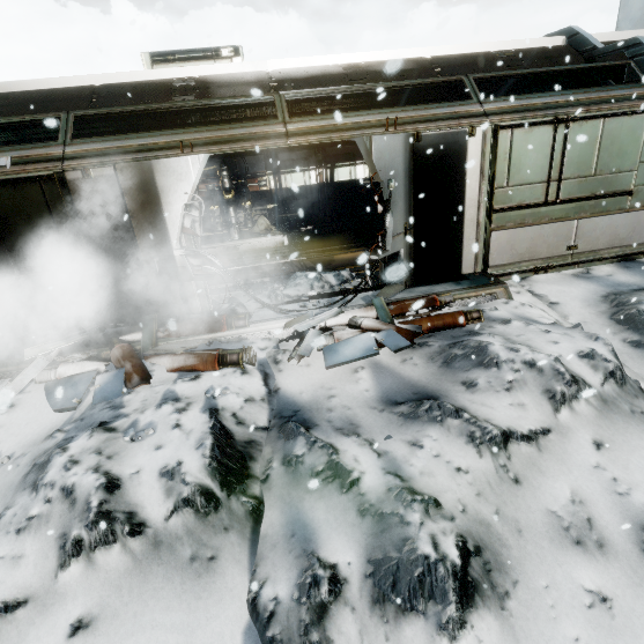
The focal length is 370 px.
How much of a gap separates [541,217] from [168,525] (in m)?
7.70

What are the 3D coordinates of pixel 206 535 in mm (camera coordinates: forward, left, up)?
(3379, 1031, -1894)

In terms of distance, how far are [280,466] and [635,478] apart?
347cm

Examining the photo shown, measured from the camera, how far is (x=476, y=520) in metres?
3.36

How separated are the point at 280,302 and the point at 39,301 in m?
4.03

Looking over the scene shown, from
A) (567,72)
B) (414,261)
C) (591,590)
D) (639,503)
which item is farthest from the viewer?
(567,72)

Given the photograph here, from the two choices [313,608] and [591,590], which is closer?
[313,608]

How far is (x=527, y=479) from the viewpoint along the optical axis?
3654 millimetres

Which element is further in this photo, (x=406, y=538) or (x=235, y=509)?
(x=235, y=509)

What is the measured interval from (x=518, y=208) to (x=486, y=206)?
594 millimetres

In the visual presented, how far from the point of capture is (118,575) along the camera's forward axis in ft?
10.2

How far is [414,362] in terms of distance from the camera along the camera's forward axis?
526 centimetres

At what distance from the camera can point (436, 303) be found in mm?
6423

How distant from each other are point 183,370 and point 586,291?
23.3ft

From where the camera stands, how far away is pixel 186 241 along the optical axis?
6.23 meters

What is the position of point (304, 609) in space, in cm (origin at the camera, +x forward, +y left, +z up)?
(292, 13, -218)

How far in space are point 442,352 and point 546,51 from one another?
27.0 feet

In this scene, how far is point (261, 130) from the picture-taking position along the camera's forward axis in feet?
20.1

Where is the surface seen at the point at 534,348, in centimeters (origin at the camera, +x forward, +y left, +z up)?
(469, -266, -32)

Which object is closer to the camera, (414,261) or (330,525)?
(330,525)

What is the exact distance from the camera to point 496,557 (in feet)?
10.5

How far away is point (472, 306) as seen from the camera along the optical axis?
21.6ft

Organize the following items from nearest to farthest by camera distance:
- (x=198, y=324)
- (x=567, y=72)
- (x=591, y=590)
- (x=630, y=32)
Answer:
1. (x=591, y=590)
2. (x=198, y=324)
3. (x=567, y=72)
4. (x=630, y=32)
